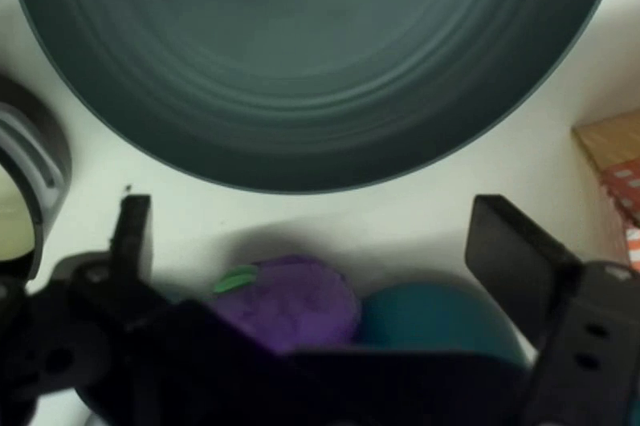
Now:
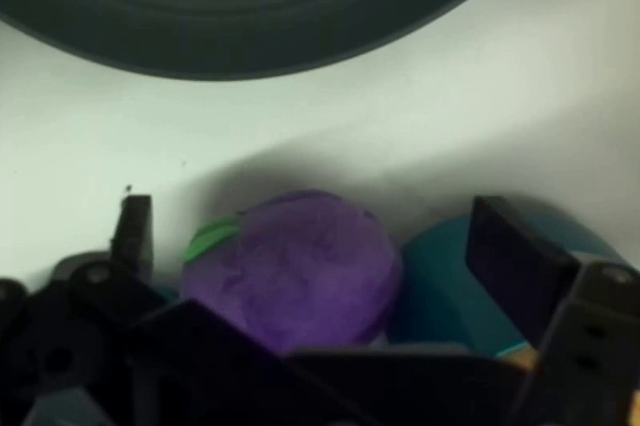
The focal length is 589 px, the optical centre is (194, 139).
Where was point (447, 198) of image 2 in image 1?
[401, 267]
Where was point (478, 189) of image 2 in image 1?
[424, 265]
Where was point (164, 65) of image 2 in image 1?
[223, 177]
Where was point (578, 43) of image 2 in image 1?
[500, 184]
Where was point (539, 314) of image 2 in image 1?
on the gripper
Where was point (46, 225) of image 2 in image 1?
hidden
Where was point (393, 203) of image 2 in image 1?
[363, 266]
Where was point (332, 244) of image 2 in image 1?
[315, 300]
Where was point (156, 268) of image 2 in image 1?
[191, 288]
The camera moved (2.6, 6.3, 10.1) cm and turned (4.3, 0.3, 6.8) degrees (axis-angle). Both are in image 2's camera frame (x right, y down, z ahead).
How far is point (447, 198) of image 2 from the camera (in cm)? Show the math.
Same point in image 1: (401, 267)
Lens distortion: small
Without the rotation = (401, 267) rotated by (-4.3, -0.3, -6.8) degrees = (418, 288)
Shift in y = 288 − 198 = 90 px
Pixels from centre = 288 − 139 = 149 px
Depth = (focal length × move down − pixels from centre × move ahead) ÷ shift = (589 × 6.3 − 149 × 10.1) ÷ 90 = (3710.7 − 1504.9) ÷ 90 = 2205.8 ÷ 90 = 24.5 cm
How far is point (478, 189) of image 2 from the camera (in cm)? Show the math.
Same point in image 1: (424, 265)
Lens distortion: small
Without the rotation = (424, 265) rotated by (-4.3, -0.3, -6.8) degrees = (441, 283)
Shift in y = 283 − 189 = 94 px
Pixels from centre = 283 − 139 = 144 px
Depth = (focal length × move down − pixels from centre × move ahead) ÷ shift = (589 × 6.3 − 144 × 10.1) ÷ 94 = (3710.7 − 1454.4) ÷ 94 = 2256.3 ÷ 94 = 24.0 cm
